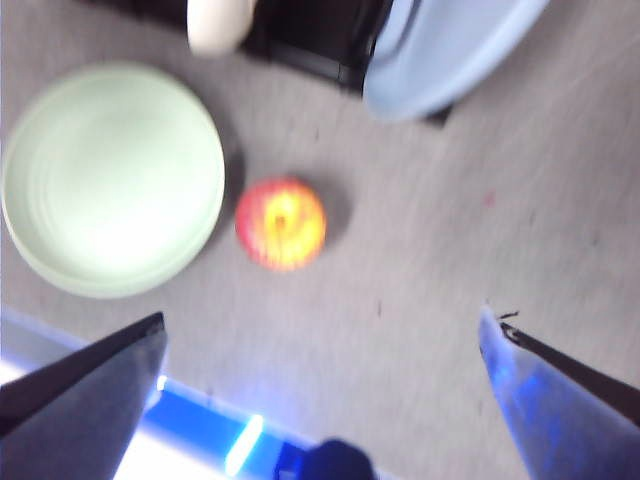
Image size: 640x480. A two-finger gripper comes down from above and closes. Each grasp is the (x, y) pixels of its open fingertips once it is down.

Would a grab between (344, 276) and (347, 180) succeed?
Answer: No

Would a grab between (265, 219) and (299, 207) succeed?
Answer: No

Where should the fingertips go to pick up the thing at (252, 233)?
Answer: [[257, 272], [313, 178]]

